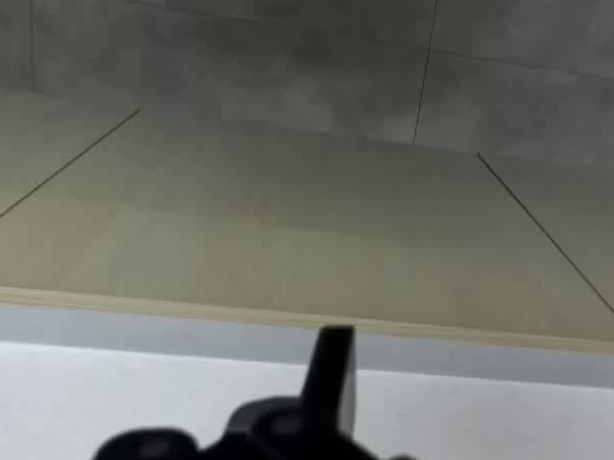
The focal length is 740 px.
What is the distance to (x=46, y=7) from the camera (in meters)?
1.060

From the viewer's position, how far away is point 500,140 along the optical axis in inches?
42.21

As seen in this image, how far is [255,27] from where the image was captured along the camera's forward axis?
3.445 ft

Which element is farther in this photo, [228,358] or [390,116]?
[390,116]

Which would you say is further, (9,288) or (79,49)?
(79,49)

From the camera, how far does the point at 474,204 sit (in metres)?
0.749

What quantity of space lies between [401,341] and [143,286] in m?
0.185

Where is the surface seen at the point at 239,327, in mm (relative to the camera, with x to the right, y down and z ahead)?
(-38, 56, 437)

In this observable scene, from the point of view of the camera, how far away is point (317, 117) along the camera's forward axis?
1.082 meters

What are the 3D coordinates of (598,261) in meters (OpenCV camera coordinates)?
(0.255, 0.027, 0.621)

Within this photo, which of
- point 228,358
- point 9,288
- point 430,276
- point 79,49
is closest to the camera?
point 228,358

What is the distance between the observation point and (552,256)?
2.054ft

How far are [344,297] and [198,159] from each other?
0.352 meters

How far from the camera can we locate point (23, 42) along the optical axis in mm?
1076

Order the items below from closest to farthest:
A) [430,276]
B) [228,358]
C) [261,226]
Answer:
[228,358]
[430,276]
[261,226]

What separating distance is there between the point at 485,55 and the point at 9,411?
81.7 cm

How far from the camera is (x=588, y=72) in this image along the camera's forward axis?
1033mm

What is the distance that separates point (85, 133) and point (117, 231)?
30.6cm

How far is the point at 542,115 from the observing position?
105.6 cm

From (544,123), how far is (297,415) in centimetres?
102.2

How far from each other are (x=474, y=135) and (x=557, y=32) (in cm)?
18.3

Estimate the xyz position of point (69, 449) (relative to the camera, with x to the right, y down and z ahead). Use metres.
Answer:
(-0.128, 0.121, 0.424)

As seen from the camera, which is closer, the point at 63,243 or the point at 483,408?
the point at 483,408
